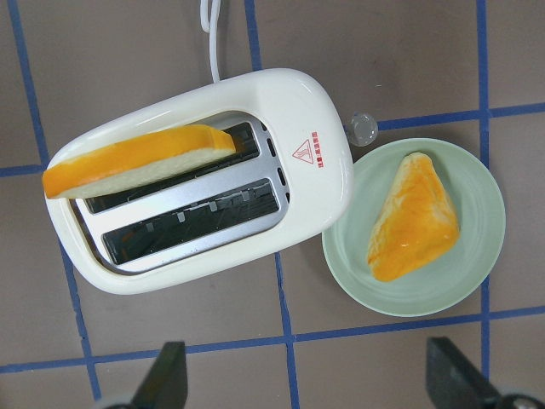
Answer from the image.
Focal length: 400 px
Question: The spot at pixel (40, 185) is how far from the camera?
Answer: 44.4 centimetres

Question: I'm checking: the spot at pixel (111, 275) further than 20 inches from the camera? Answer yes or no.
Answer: No

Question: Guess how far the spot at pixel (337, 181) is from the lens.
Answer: 28.0 centimetres

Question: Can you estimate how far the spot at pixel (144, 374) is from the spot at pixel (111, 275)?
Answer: 25.8 centimetres

